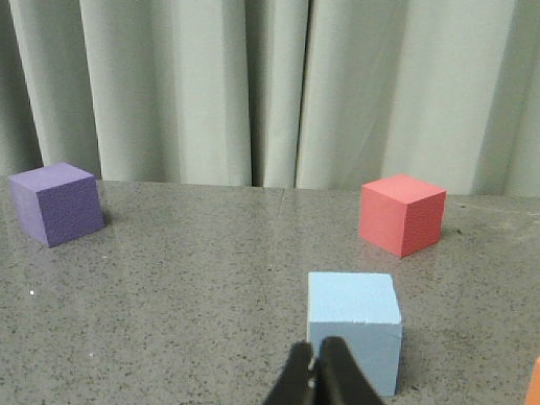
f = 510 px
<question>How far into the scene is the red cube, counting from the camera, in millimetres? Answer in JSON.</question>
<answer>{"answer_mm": 490}</answer>
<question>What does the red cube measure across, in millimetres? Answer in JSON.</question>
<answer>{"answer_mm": 84}</answer>
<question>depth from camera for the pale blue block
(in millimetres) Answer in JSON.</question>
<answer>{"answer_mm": 331}</answer>
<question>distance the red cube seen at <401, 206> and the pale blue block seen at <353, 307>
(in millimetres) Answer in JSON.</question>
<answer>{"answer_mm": 185}</answer>
